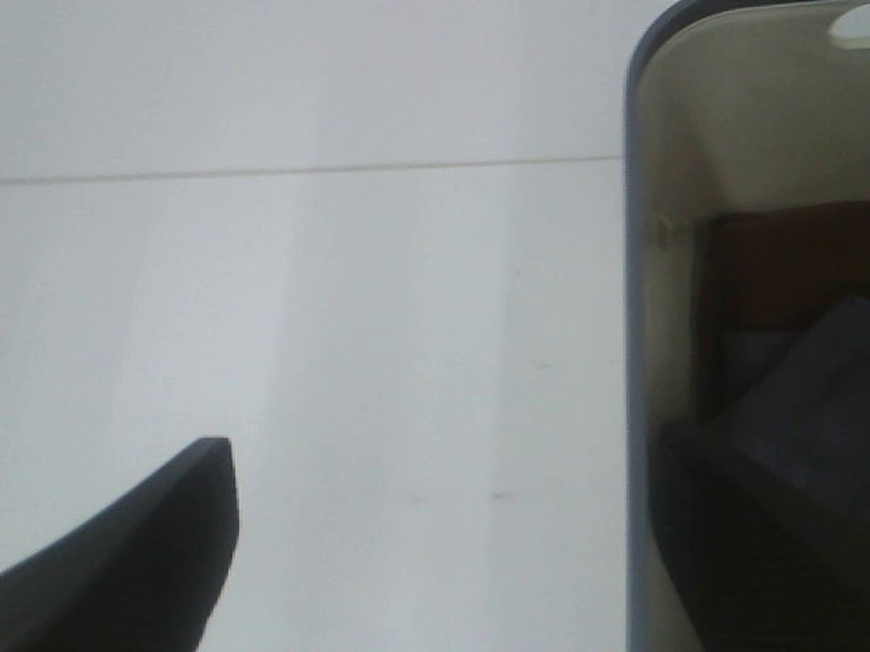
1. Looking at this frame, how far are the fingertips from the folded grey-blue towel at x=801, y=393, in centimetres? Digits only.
30.9
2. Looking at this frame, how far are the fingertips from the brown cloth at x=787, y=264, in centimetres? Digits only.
34.1
